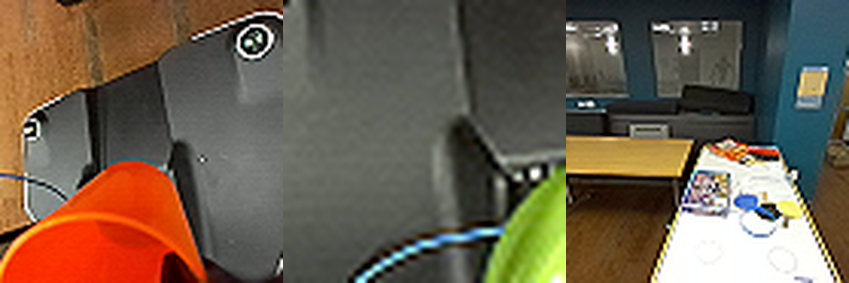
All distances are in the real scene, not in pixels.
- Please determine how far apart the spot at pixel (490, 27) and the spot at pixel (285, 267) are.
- About 11 inches apart.
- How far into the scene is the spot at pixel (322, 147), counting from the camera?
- 17 inches from the camera.
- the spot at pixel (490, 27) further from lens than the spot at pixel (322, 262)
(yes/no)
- yes
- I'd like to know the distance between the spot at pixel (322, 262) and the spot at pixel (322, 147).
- Estimated: 4 inches.
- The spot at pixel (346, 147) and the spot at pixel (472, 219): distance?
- Close to 5 inches.
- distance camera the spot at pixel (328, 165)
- Close to 17 inches.
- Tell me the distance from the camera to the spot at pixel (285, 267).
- 17 inches from the camera.
